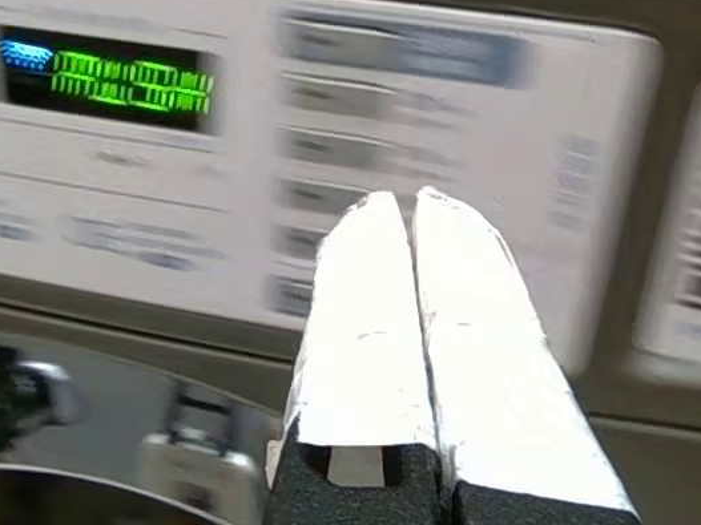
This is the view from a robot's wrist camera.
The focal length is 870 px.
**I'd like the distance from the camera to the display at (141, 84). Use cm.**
roughly 25 centimetres

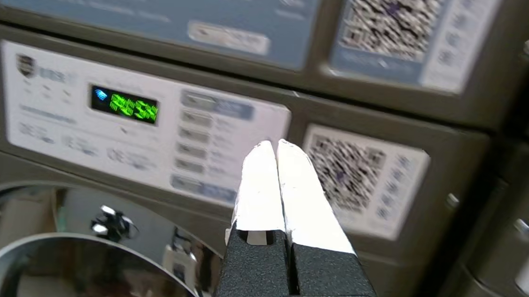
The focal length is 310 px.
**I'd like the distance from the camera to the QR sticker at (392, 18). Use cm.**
roughly 22 centimetres

